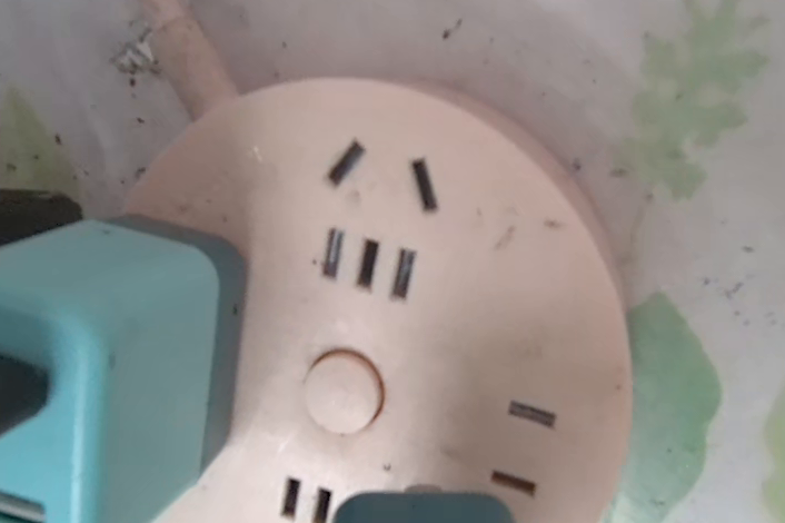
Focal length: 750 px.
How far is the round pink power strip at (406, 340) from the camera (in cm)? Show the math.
Physical size ~ 6.7 cm
Endpoints: (239, 363), (625, 312)
Size in pixels = sqrt((625 - 239)**2 + (363 - 312)**2) = 389 px
Depth = focal length * physical size / size in pixels = 750 * 6.7 / 389 = 12.9 cm
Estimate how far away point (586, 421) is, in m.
0.125
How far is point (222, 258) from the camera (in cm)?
12.3
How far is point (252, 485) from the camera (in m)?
0.142
